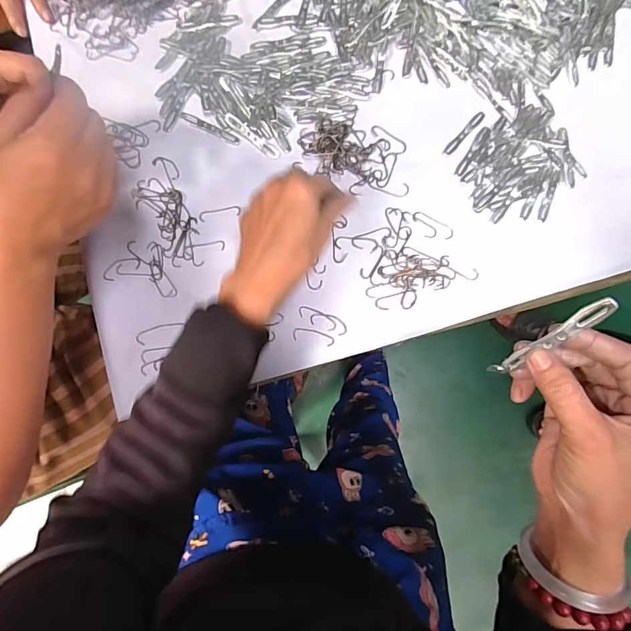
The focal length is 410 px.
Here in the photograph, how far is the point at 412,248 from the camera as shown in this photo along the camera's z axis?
1.436 feet

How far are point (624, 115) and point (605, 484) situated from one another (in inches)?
18.12

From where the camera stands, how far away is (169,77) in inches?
17.79

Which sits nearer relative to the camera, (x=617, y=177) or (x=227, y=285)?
(x=227, y=285)

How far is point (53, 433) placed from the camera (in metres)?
0.427

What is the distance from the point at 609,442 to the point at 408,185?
31.6 centimetres

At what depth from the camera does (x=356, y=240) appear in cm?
43.7

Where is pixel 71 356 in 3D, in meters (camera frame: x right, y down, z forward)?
(-0.273, 0.046, 0.460)

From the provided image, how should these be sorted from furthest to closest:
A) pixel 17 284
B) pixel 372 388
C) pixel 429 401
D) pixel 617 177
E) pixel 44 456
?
1. pixel 429 401
2. pixel 372 388
3. pixel 617 177
4. pixel 44 456
5. pixel 17 284

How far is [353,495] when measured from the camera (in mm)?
552

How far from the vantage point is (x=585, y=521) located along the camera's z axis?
0.235 meters

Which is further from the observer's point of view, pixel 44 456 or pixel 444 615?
pixel 444 615

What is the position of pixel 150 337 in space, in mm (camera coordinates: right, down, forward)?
(-164, 22, 410)

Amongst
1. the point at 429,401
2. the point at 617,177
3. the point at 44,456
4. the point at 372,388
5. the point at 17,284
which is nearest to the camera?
the point at 17,284

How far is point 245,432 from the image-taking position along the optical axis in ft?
1.681

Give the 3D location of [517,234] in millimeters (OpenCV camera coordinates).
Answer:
(220, -88, 447)

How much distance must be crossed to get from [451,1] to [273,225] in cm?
38.2

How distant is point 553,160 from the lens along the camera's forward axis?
45.7cm

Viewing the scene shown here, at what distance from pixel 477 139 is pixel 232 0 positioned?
0.323 m

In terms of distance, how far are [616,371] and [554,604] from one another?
0.154 metres

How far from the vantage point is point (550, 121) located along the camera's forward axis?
0.468 m

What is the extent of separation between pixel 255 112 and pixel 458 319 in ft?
1.010

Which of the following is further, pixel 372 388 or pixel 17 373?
pixel 372 388
